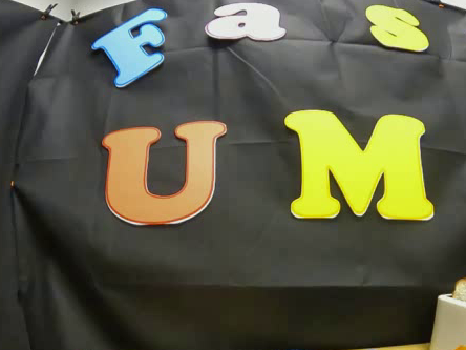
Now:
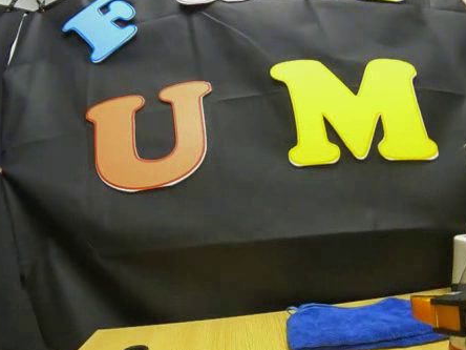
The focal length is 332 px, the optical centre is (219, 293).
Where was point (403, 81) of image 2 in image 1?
[410, 139]
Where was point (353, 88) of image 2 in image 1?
[361, 143]
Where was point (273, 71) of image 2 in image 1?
[287, 120]
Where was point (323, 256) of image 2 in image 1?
[311, 305]
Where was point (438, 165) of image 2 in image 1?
[432, 225]
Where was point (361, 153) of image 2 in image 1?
[360, 210]
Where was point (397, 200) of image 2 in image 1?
[388, 258]
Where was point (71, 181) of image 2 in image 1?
[80, 205]
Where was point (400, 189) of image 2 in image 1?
[392, 247]
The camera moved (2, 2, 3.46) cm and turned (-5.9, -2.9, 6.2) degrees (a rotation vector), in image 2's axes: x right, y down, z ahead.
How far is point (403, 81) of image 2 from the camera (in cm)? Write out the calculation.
In image 1: (410, 139)
Lens distortion: too large to triangulate
Depth by eye ≈ 52.9 cm
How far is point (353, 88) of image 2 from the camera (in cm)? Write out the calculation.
In image 1: (361, 143)
Lens distortion: too large to triangulate
Depth by eye ≈ 56.6 cm
